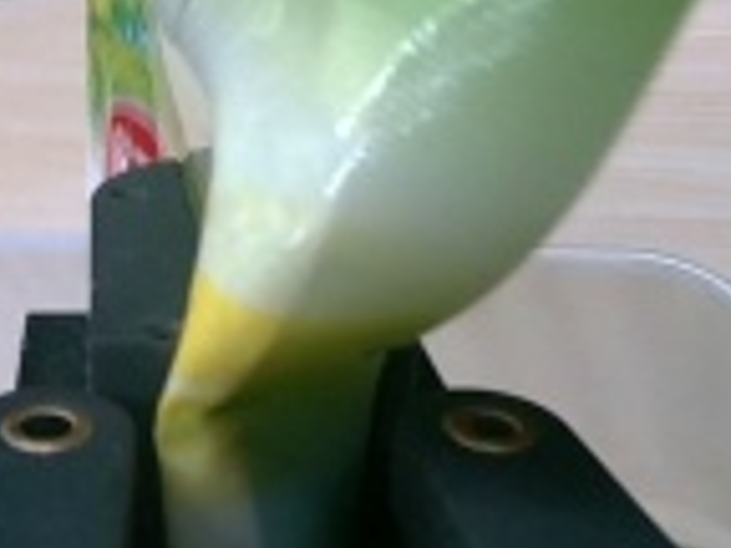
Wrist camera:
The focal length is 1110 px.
Query: Kindly provide the distance between the spot at x=58, y=454 and the spot at x=540, y=433. Measure in millimeters.
Result: 31 mm
Query: what is distance of the spot at x=58, y=454 to the camera
Measure in millimeters.
Result: 68 mm
Query: Give me the range from the camera to the spot at x=667, y=93. Measure in millimeters.
Result: 327 mm
Query: Is the spot at x=708, y=53 less than 400 mm out from the lens? (yes/no)
Result: Yes
